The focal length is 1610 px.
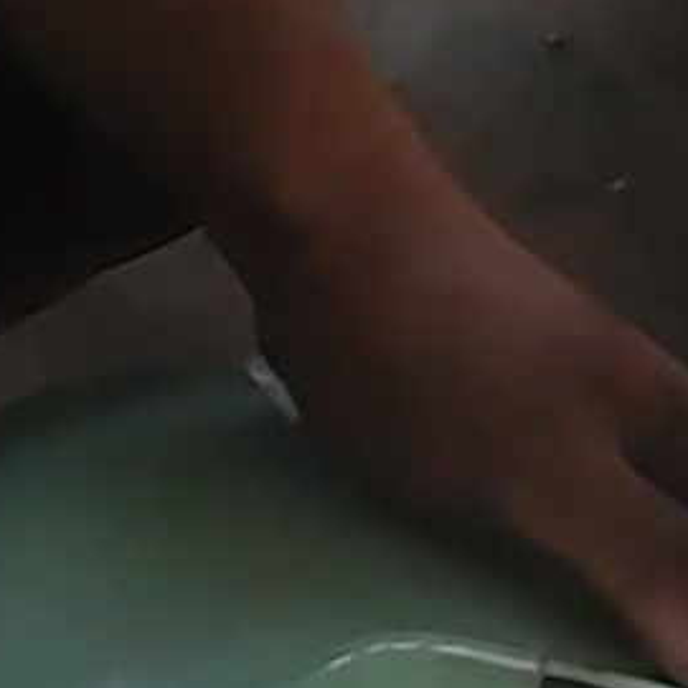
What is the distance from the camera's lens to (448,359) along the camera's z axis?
0.278 m

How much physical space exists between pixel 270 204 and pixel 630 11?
532 mm

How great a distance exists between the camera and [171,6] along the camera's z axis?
0.310 m

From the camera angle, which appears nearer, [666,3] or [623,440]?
[623,440]

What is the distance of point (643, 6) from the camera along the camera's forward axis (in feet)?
2.602

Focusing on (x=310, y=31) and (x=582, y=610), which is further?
(x=310, y=31)

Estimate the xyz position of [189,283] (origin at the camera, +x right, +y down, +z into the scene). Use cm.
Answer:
(-5.7, -2.3, 60.3)

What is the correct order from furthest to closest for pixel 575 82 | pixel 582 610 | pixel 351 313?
pixel 575 82 > pixel 351 313 > pixel 582 610

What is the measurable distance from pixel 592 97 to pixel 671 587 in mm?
490

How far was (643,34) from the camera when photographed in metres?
0.777

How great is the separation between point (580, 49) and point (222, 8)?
1.550 feet

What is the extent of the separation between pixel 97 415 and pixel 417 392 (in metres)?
0.094

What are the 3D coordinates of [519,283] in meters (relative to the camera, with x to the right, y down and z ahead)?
(0.031, -0.011, 0.285)

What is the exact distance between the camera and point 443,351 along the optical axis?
279 millimetres

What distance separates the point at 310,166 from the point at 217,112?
0.022 m

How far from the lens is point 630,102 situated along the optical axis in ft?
2.313

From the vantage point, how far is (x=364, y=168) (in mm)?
297

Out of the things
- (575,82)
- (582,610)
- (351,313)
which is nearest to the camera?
(582,610)

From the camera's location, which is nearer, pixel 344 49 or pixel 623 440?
pixel 623 440

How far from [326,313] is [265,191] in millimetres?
27

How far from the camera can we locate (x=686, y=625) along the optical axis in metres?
0.248

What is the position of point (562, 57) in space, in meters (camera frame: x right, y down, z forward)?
(0.101, -0.133, 0.746)

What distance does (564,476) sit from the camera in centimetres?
26.4
